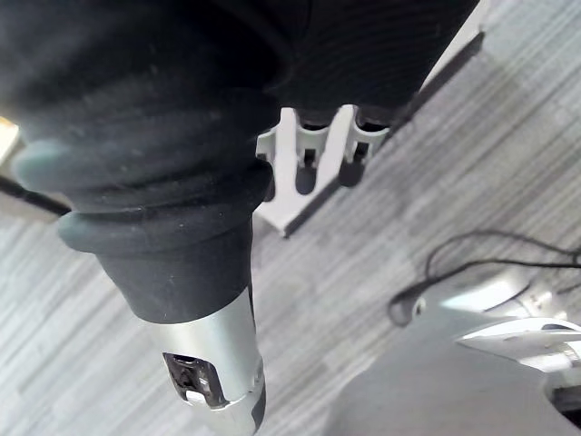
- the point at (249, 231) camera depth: 0.07 m
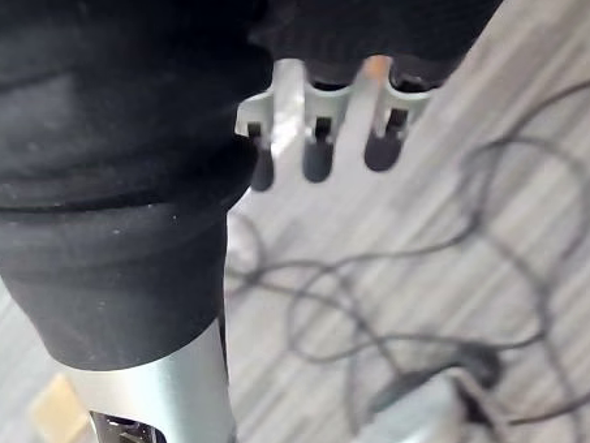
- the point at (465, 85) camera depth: 0.59 m
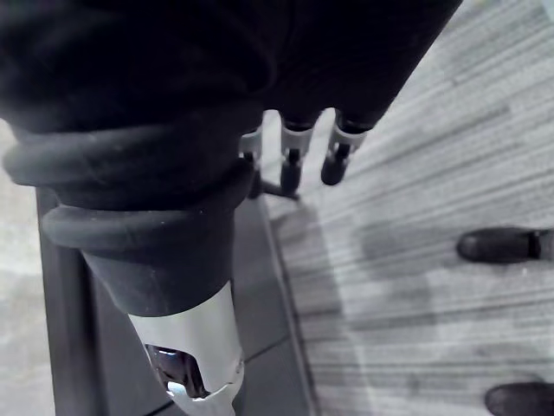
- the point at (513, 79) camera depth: 0.50 m
